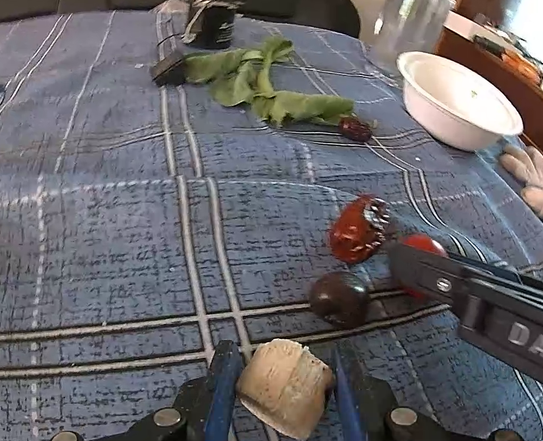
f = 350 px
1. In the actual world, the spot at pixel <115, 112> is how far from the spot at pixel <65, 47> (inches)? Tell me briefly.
Best guess: 8.0 inches.
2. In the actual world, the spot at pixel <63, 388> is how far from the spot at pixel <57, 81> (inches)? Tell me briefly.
Best guess: 10.7 inches.
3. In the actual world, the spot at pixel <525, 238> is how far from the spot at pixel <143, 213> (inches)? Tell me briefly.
Best guess: 11.1 inches.
